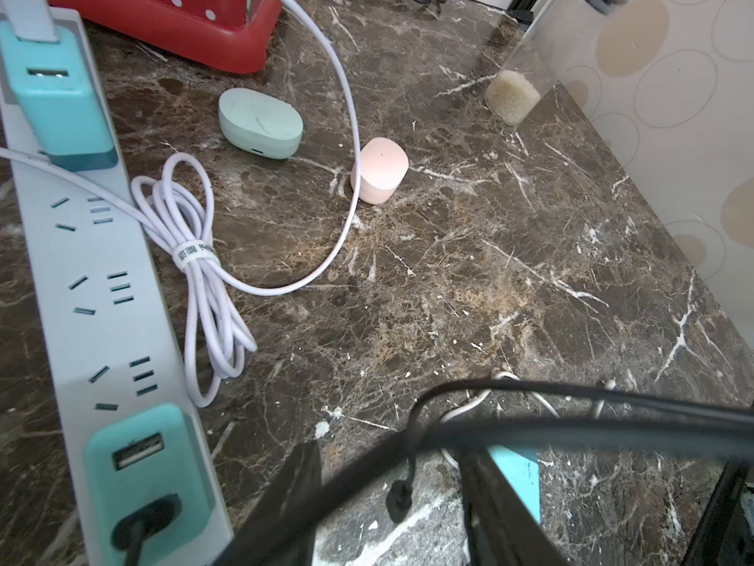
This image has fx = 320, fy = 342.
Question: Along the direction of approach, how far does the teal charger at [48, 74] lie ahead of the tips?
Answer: approx. 0.095 m

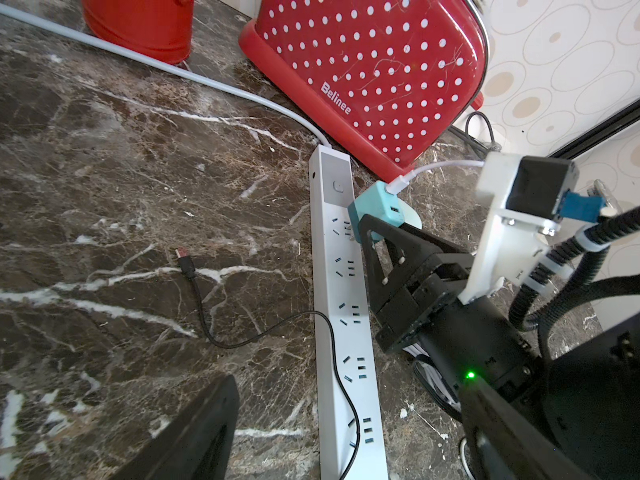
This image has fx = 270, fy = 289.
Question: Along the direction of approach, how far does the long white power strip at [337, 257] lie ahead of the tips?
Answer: approx. 0.163 m

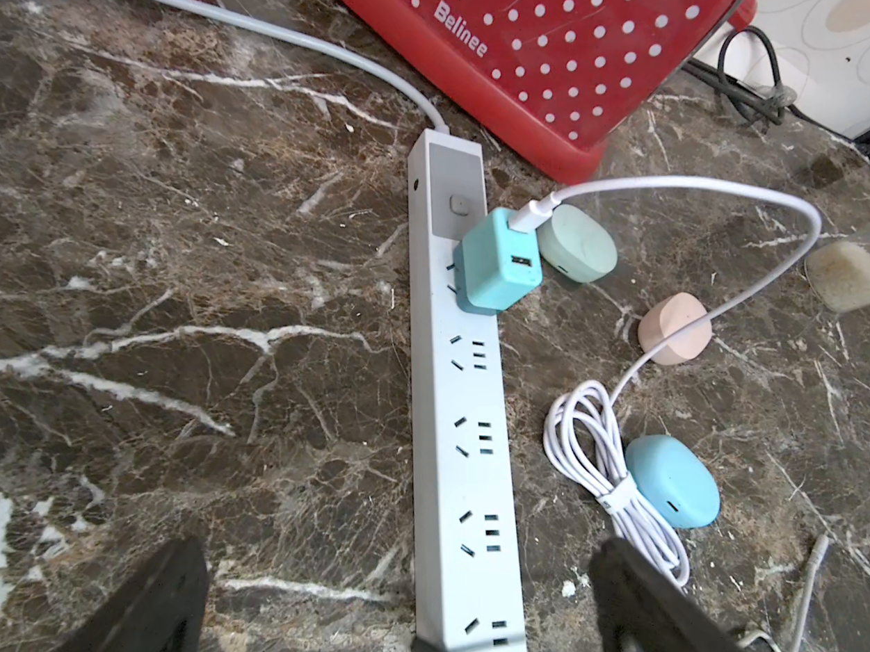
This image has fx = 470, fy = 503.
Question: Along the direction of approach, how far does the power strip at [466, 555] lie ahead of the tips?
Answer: approx. 0.082 m

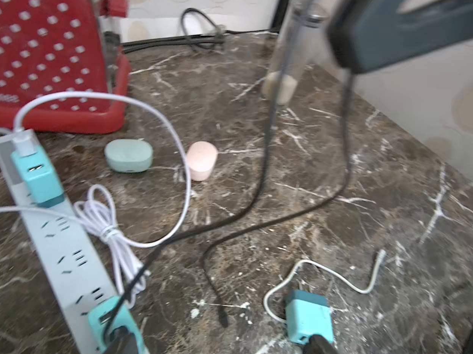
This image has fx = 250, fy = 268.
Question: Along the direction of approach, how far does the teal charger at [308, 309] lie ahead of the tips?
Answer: approx. 0.127 m

